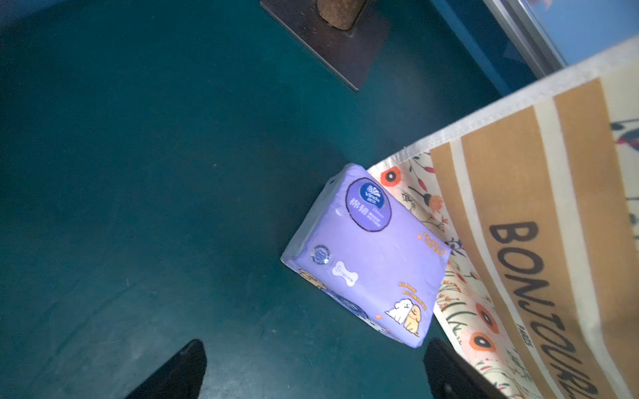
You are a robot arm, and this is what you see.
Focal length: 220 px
Q1. need to line the fingers up with the purple tissue pack at (362,250), which way, left or right?
A1. Right.

Q2. how far till the fingertips are even with the purple tissue pack at (362,250)
A2. 8.0 centimeters.

